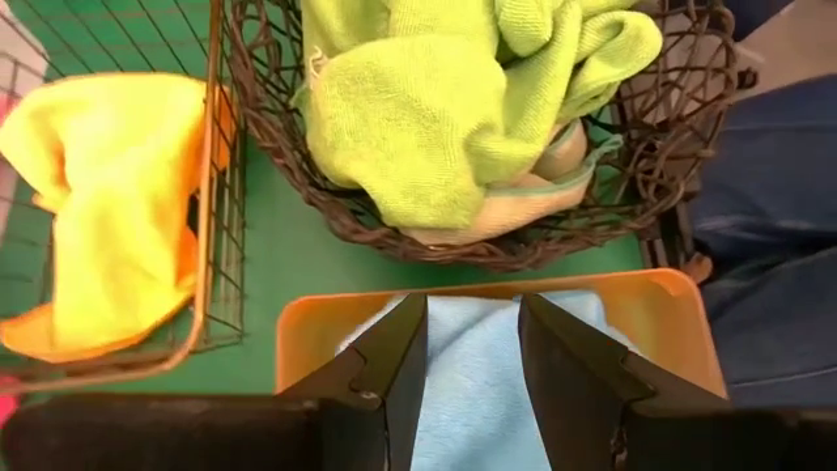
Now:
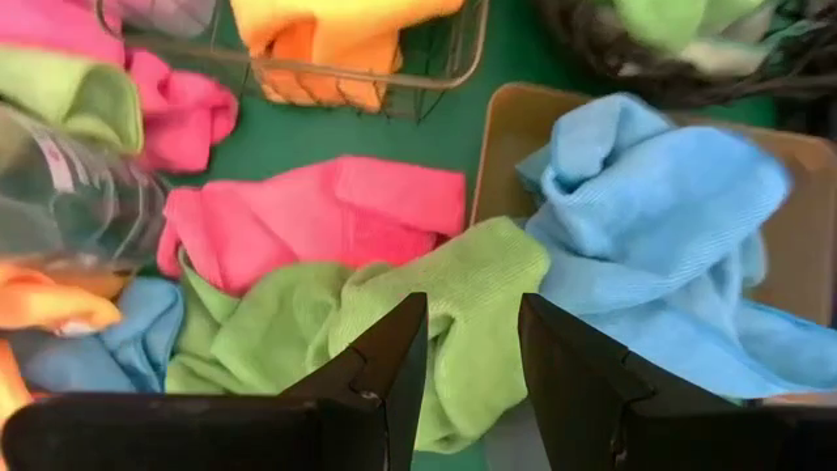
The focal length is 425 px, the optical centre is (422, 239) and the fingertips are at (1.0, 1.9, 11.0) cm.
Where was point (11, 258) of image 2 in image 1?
out of view
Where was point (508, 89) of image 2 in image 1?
[299, 303]
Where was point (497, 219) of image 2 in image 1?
out of view
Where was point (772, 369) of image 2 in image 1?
out of view
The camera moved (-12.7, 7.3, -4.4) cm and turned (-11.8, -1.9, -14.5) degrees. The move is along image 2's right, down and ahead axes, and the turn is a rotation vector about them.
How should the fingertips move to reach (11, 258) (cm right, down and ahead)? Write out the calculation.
Same point in image 1: out of view, so can't triangulate
Depth by eye ≈ 22.3 cm
Right of the camera ≈ -21.9 cm
Down from the camera ≈ 1.0 cm
From the fingertips = (right, down, depth) - fingertips = (-21.9, 1.0, 22.3) - (1.0, 1.9, 11.0) = (-22.9, -0.9, 11.3) cm
Is that point where the fingertips would close? no
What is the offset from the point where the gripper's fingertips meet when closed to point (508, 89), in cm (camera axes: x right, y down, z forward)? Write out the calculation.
Same point in image 1: (299, 303)
Lens distortion: small
With the camera's turn undone = (299, 303) rotated by (11.8, 1.9, 14.5) degrees = (313, 185)
Parallax in x = 313 - 508 = -195 px
Pixels from centre = 313 - 422 = -109 px
Depth = (focal length * move right - pixels from centre * move ahead) / parallax = (425 * (-12.7) - (-109) * (-4.4)) / (-195) = (-5397.5 - 479.6) / (-195) = -5877.1 / (-195) = 30.1 cm
Right of the camera = (x - centre x) * depth / focal length = (508 - 422) * 30.1 / 425 = 6.1 cm
Down from the camera = (y - centre y) * depth / focal length = (89 - 239) * 30.1 / 425 = -10.6 cm
From the fingertips = (right, down, depth) - fingertips = (6.1, -10.6, 30.1) - (1.0, 1.9, 11.0) = (5.1, -12.5, 19.1) cm
Is that point where the fingertips would close? no
